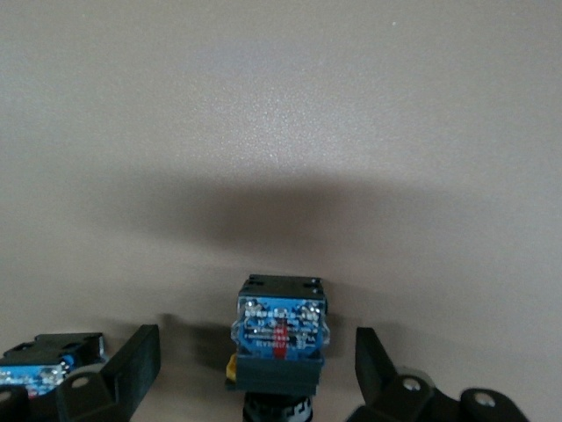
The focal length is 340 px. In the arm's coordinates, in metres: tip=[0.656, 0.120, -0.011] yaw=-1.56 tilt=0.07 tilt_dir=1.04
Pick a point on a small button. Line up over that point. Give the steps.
Small button: at (279, 338)
Spot straight below the gripper: (260, 336)
Error right in the picture: about 0.011 m
Error up in the picture: about 0.016 m
Picture right, in the arm's axes = (cos(yaw), sin(yaw)) = (cos(-1.56), sin(-1.56)) = (0.011, -1.000)
Picture up, in the arm's axes = (-sin(yaw), cos(yaw)) = (1.000, 0.011)
Move = error right * picture right + error up * picture up = 0.011 * (0.011, -1.000) + 0.016 * (1.000, 0.011) = (0.016, -0.011) m
Target = tip + move = (0.656, 0.120) + (0.016, -0.011) = (0.672, 0.109) m
Distance to move = sqrt(0.016^2 + (-0.011)^2) = 0.019 m
Lined up already (within 0.02 m)? 0.019 < 0.02, so yes
